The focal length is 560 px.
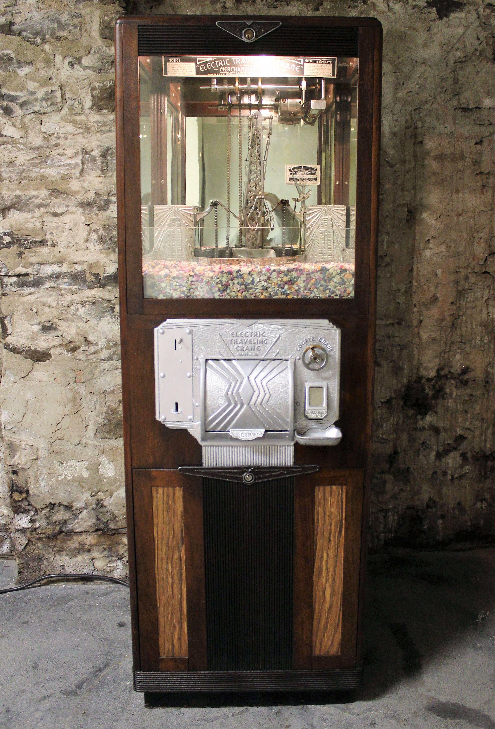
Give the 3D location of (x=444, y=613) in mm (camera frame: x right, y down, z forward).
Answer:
(785, 992, 2225)

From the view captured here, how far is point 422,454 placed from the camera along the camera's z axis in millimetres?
2555

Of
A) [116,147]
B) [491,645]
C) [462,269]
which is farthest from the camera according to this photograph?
[462,269]

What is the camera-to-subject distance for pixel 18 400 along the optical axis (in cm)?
237

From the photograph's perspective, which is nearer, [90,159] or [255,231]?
[255,231]

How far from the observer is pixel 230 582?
67.2 inches

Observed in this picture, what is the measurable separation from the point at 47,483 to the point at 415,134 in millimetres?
2156

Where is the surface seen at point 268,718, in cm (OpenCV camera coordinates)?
(6, 110, 173)

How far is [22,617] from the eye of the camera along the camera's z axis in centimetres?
222

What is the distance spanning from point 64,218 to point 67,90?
50cm

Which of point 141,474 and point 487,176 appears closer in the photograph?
point 141,474

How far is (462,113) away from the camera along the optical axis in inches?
92.4

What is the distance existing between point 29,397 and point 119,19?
1486 mm

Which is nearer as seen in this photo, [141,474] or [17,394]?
[141,474]

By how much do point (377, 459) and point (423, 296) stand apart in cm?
76

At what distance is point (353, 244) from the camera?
1582 mm

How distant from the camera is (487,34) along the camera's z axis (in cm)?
231

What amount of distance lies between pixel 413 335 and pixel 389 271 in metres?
0.30

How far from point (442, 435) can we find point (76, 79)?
2.16 m

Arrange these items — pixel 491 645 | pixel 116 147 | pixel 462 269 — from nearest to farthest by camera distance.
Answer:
pixel 116 147
pixel 491 645
pixel 462 269

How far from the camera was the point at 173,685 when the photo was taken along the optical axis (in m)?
1.75

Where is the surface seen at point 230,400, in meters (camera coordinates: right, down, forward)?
(-0.05, 0.10, 1.55)

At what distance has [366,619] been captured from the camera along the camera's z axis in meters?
2.19
